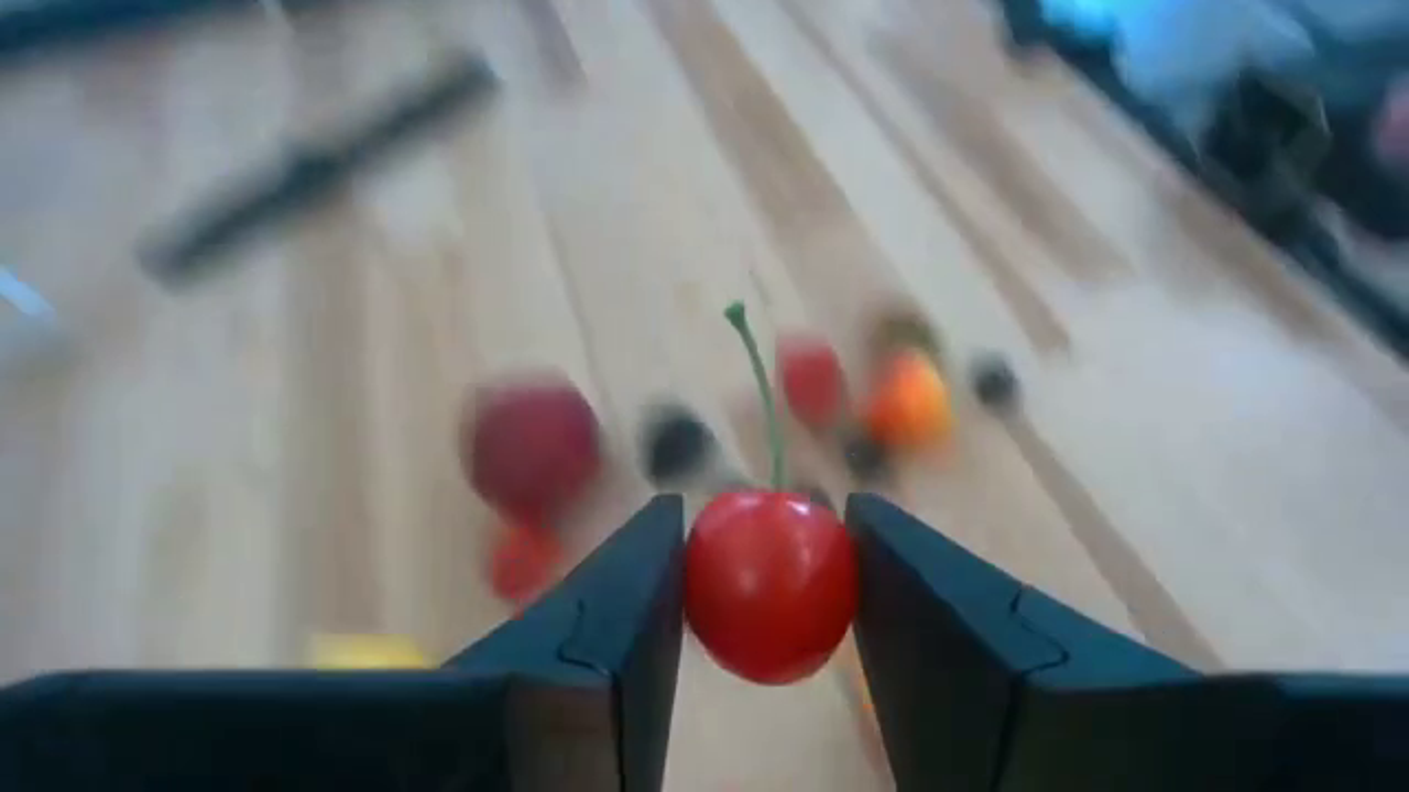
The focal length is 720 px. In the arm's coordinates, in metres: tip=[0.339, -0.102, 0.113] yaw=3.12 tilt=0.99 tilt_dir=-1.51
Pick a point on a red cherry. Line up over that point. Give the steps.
Red cherry: pixel (769, 581)
Going straight down, the gripper lands at: (802, 715)
Offset right in the picture ≈ 0.000 m
Offset up in the picture ≈ -0.016 m, after correcting for the viewing angle (in raw pixels, the point is above the landing spot)
Picture right, in the arm's axes = (cos(yaw), sin(yaw)) = (cos(3.12), sin(3.12)) = (-1.000, 0.022)
Picture up, in the arm's axes = (-sin(yaw), cos(yaw)) = (-0.022, -1.000)
Move = offset right × picture right + offset up × picture up = 0.000 × (-1.000, 0.022) + (-0.016) × (-0.022, -1.000) = (0.000, 0.016) m
New position = tip + move = (0.339, -0.102) + (0.000, 0.016) = (0.339, -0.086) m
Distance to move = √(0.000² + 0.016²) = 0.016 m
Lined up already (within 0.02 m)? 0.016 < 0.02, so yes
